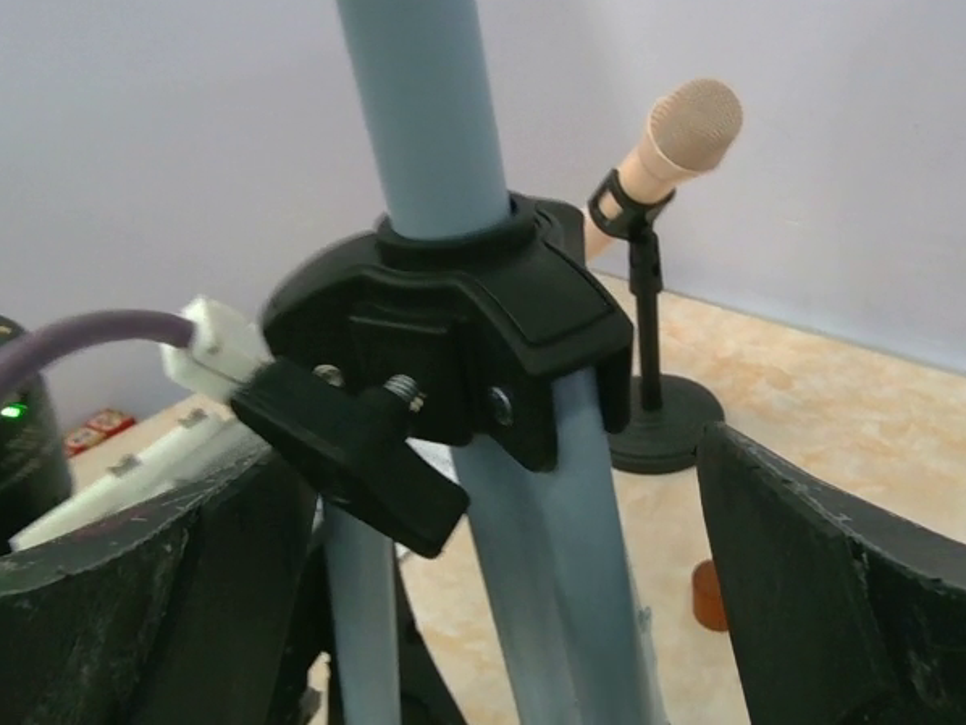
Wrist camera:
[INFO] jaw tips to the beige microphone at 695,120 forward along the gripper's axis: 9.9in
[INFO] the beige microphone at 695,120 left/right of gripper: right
